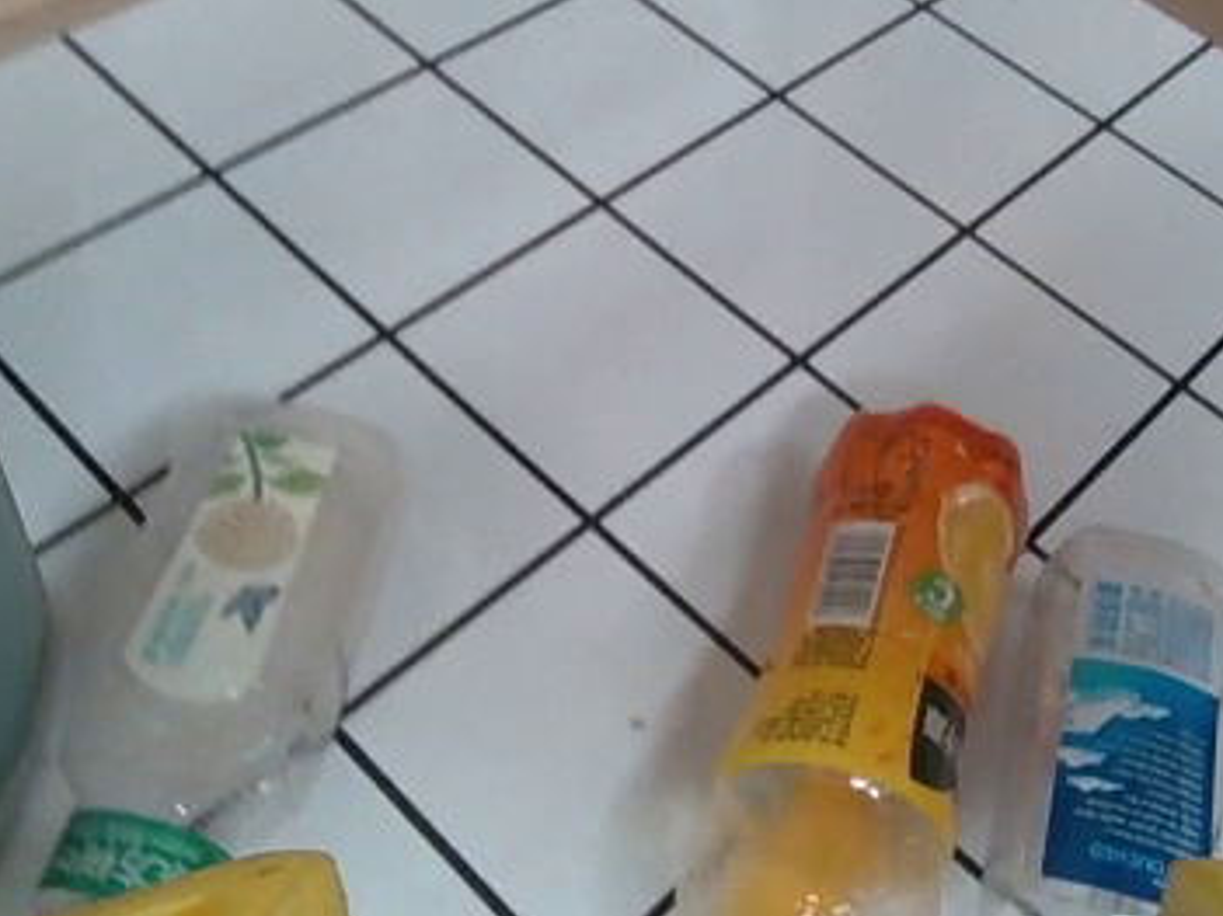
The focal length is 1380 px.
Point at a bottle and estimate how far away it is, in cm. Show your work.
Pixel: (827, 834)
Edge pixels: (729, 751), (953, 827)
Apparent size = √((953 − 729)² + (827 − 751)²) = 237 px
Real size ≈ 5.7 cm
Distance from the camera = focal length × real size ÷ apparent size = 1380 × 5.7 ÷ 237 = 33.2 cm
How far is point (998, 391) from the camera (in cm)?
48.7
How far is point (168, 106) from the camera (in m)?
0.52
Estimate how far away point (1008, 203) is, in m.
0.55
